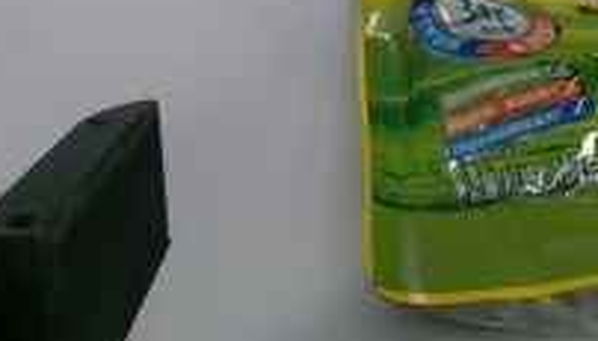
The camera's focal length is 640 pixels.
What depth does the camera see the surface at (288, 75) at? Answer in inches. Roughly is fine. 8 inches
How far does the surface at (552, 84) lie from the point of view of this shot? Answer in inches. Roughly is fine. 6 inches
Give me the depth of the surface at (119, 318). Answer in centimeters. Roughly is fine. 8 centimeters
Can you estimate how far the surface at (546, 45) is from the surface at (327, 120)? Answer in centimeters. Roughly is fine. 6 centimeters
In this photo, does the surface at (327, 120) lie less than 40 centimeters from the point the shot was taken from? yes
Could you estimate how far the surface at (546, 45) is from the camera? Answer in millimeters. 159 millimeters
